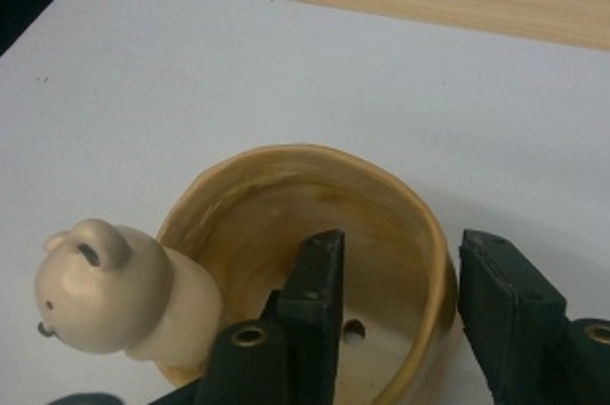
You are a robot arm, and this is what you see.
Is the bear at x=105, y=291 wider than a width of 0.01m?
[1] No
[2] Yes
2

What horizontal direction, left or right, takes the bear at x=105, y=291 to the cup at x=241, y=185 in this picture?
[1] left
[2] right
2

